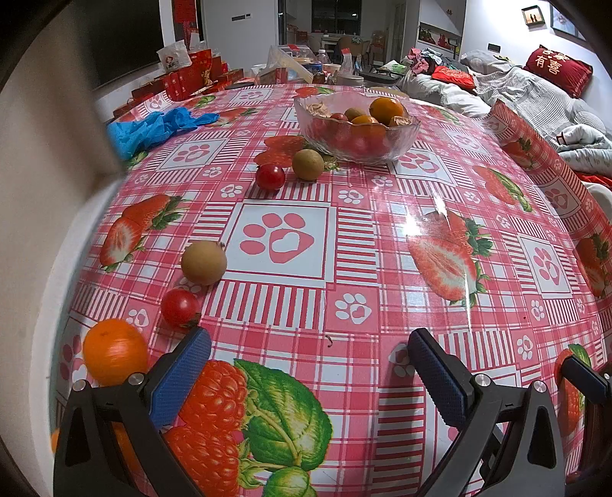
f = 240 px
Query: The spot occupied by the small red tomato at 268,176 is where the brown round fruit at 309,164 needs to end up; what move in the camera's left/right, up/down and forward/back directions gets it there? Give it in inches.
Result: 1.2 inches to the left; 0.5 inches down; 0.3 inches back
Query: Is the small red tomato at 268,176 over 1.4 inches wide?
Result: No
